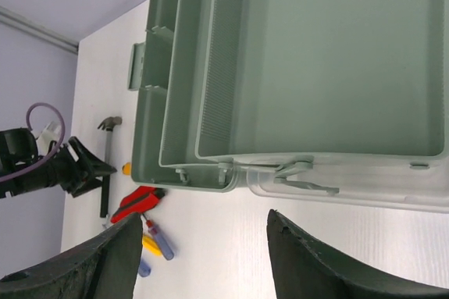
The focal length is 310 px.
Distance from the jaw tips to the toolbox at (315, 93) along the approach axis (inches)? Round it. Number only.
5

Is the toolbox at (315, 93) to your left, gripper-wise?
No

